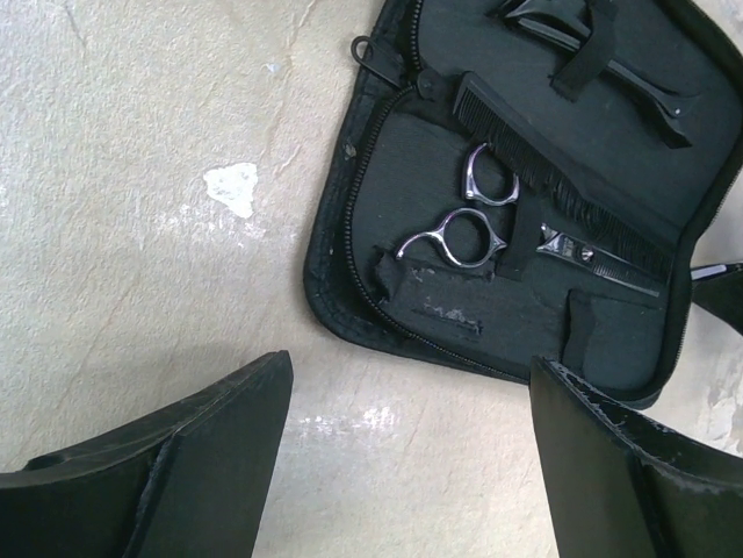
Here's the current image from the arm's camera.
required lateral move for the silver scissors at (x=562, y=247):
right
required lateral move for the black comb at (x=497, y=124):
right
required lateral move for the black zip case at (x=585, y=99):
right
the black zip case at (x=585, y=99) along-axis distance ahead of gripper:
5.1 inches
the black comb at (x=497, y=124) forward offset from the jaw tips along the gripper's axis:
3.9 inches
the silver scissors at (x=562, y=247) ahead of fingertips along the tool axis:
3.3 inches
